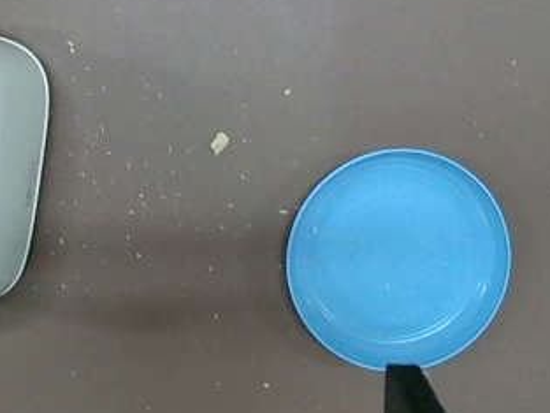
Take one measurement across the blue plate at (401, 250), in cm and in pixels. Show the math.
Physical span ≈ 19.7 cm
Opposite edges: (287, 260), (510, 260)
Span in the image = 510 - 287 = 223 px
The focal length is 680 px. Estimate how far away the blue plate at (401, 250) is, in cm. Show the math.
Depth = focal length · physical span / span in the image = 680 · 19.7 / 223 = 60.1 cm
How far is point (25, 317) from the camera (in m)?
0.61
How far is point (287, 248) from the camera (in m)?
0.59
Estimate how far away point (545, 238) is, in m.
0.62
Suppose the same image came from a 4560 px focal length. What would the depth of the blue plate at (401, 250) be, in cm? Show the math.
Depth = focal length · physical span / span in the image = 4560 · 19.7 / 223 = 402.8 cm
